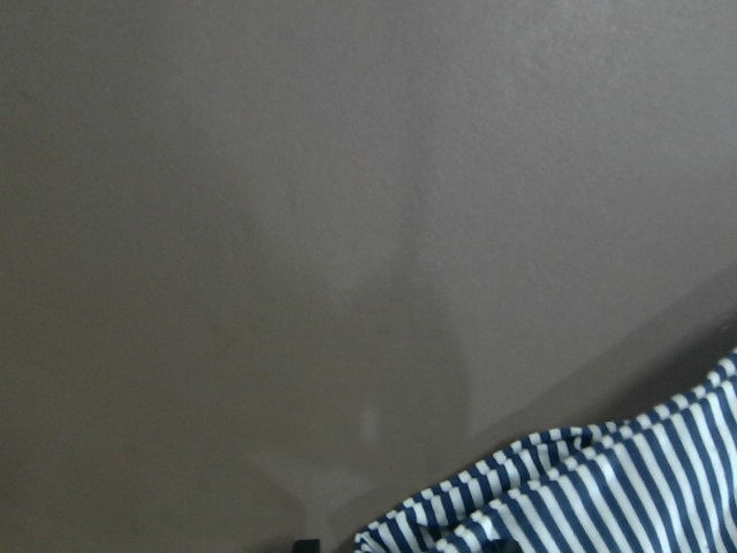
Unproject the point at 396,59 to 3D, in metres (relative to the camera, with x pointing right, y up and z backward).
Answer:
(0.008, 0.062, -0.151)

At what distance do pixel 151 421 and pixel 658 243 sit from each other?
165 mm

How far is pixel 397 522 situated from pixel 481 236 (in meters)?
0.09

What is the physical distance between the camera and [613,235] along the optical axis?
0.561 feet

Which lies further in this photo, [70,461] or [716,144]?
[716,144]

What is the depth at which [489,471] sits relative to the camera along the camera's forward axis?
16.5 cm

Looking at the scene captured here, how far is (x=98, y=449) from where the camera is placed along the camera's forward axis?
145 mm

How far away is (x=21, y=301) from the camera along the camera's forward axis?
0.457 feet

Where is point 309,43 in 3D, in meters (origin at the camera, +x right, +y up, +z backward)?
(-0.016, 0.065, -0.146)

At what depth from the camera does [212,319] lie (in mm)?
148

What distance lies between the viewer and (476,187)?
0.16 m

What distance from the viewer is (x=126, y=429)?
0.480 ft

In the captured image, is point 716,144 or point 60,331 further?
point 716,144

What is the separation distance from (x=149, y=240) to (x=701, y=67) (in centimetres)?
17.9

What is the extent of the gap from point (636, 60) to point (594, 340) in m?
0.09

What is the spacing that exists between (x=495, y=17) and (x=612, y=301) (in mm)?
95

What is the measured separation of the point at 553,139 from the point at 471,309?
5.8 cm

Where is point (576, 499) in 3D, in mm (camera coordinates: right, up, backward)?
(59, -62, -152)

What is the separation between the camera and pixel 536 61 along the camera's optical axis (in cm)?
16.0

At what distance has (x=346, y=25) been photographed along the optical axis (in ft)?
0.48
